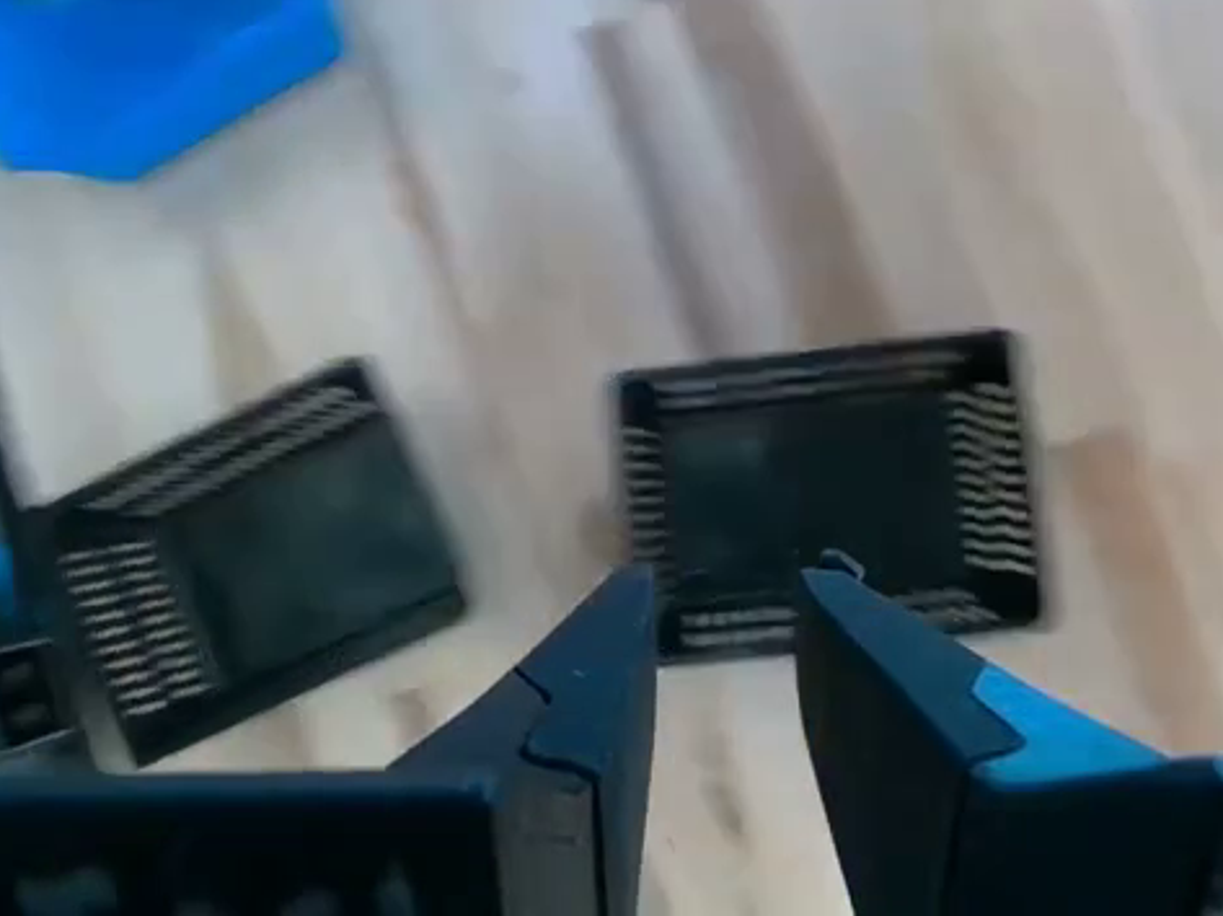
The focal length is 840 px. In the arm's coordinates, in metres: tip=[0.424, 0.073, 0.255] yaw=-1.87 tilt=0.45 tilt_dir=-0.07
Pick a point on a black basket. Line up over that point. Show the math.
Black basket: at (828, 490)
Where the gripper would land: (740, 544)
Error right in the picture ≈ 0.039 m
Error up in the picture ≈ 0.024 m
Picture right, in the arm's axes = (cos(yaw), sin(yaw)) = (cos(-1.87), sin(-1.87)) = (-0.295, -0.956)
Picture up, in the arm's axes = (-sin(yaw), cos(yaw)) = (0.956, -0.295)
Move = error right × picture right + error up × picture up = 0.039 × (-0.295, -0.956) + 0.024 × (0.956, -0.295) = (0.011, -0.044) m
New position = tip + move = (0.424, 0.073) + (0.011, -0.044) = (0.435, 0.029) m
Distance to move = √(0.011² + (-0.044)²) = 0.045 m
Already lined up (within 0.02 m)? 0.045 ≥ 0.02, so no
